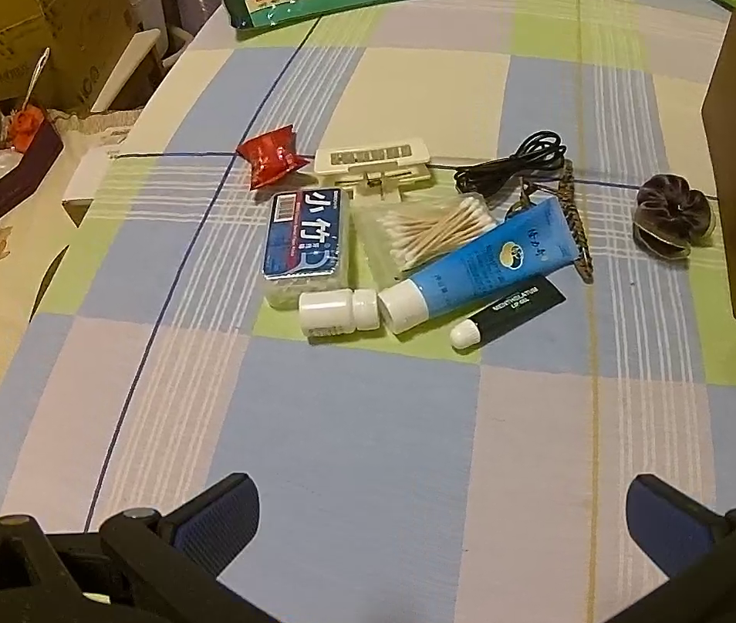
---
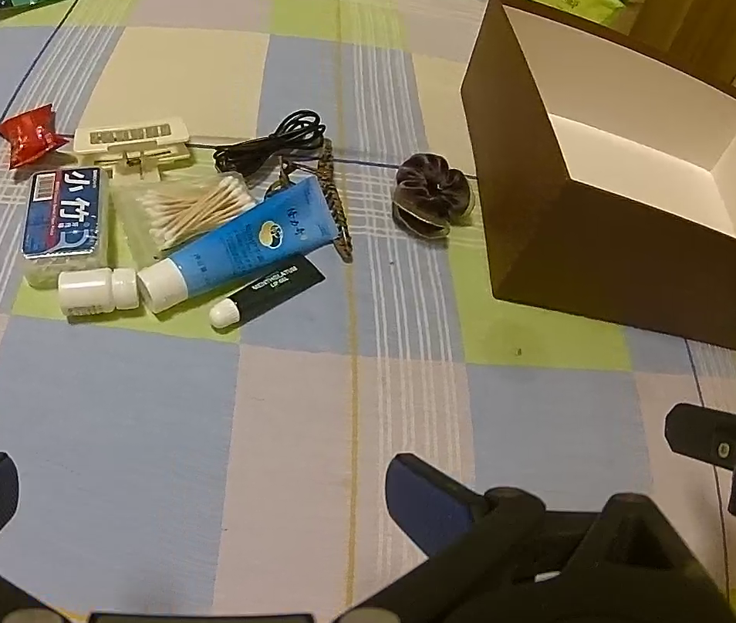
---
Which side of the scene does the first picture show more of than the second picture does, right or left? left
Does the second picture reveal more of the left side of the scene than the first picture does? no
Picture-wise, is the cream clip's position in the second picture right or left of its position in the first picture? left
